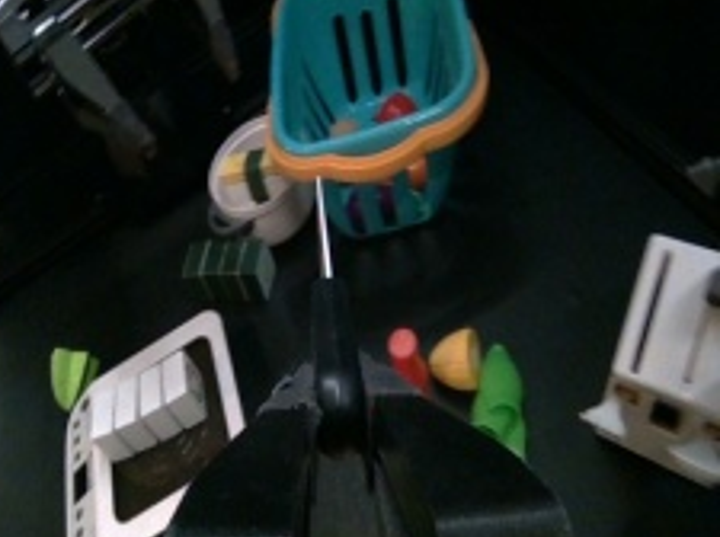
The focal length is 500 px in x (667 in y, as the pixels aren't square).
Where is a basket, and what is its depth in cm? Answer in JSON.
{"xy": [379, 20], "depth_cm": 57.2}
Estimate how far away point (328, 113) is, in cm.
60.1
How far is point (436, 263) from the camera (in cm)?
49.1
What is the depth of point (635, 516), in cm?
33.7
